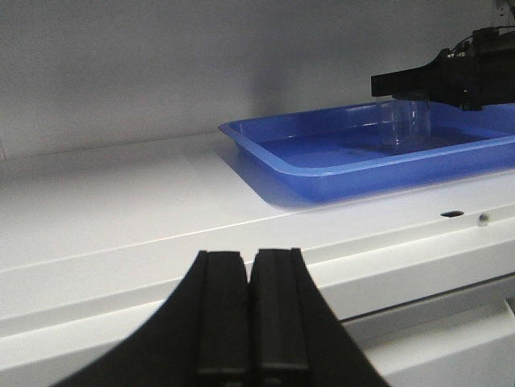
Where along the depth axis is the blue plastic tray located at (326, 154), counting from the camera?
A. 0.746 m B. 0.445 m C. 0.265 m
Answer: B
